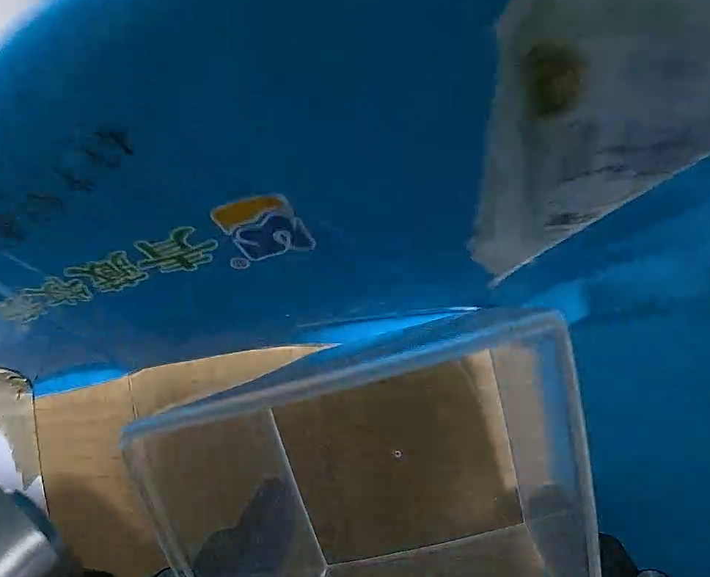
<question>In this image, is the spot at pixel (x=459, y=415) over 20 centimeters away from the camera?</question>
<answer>No</answer>
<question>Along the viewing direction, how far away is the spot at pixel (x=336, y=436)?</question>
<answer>5.7 inches</answer>
